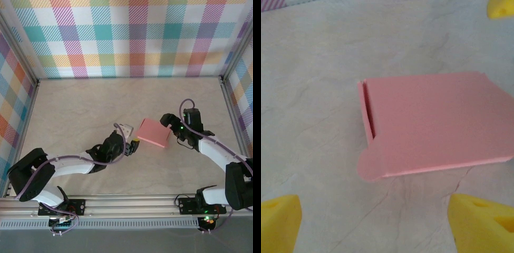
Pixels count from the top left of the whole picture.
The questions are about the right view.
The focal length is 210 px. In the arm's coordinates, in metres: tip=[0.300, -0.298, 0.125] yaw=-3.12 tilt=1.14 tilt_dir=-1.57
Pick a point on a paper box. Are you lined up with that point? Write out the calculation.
Paper box: at (439, 124)
Spot straight below the gripper: (367, 248)
Gap right in the image ~ 0.060 m
Gap up in the image ~ 0.085 m
Image right, in the arm's axes = (cos(yaw), sin(yaw)) = (cos(-3.12), sin(-3.12)) = (-1.000, -0.022)
Image up, in the arm's axes = (-sin(yaw), cos(yaw)) = (0.022, -1.000)
Move = gap right * image right + gap up * image up = 0.060 * (-1.000, -0.022) + 0.085 * (0.022, -1.000) = (-0.058, -0.086) m
Goal = tip + move = (0.300, -0.298) + (-0.058, -0.086) = (0.242, -0.384) m
Length of the move = sqrt((-0.058)**2 + (-0.086)**2) = 0.104 m
Lined up (within 0.02 m)? 0.104 >= 0.02, so no
